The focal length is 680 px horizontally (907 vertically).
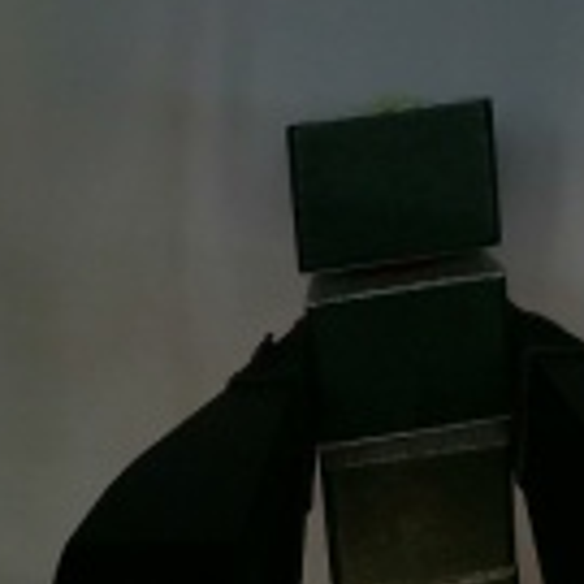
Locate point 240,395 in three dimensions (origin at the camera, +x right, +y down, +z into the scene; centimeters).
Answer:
(-0.8, 1.2, 10.9)

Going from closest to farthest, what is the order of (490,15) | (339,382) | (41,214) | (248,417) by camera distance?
1. (248,417)
2. (339,382)
3. (490,15)
4. (41,214)

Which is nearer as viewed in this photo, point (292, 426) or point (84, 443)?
point (292, 426)

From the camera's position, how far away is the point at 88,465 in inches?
7.90

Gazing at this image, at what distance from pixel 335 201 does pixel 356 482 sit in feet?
0.130

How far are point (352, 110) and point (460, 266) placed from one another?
5.8cm

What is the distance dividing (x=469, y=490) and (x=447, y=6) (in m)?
0.090

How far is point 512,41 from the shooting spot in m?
0.163

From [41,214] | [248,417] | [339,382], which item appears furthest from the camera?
[41,214]

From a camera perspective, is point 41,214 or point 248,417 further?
point 41,214

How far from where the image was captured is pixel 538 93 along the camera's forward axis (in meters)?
0.164

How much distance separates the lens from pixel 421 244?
12.8cm

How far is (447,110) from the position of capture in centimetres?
12.6

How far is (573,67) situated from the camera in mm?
161

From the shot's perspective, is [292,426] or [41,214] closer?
[292,426]

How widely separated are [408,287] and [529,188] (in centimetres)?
6.5

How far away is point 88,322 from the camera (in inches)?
7.61

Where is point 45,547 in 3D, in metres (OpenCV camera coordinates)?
(-0.071, 0.055, 0.207)

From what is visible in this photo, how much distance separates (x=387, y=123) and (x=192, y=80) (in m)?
0.068

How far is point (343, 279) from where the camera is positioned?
0.427ft

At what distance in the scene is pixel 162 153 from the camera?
182 millimetres

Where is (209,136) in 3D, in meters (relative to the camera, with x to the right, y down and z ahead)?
(-0.021, -0.030, 0.179)

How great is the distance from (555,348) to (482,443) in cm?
2.0
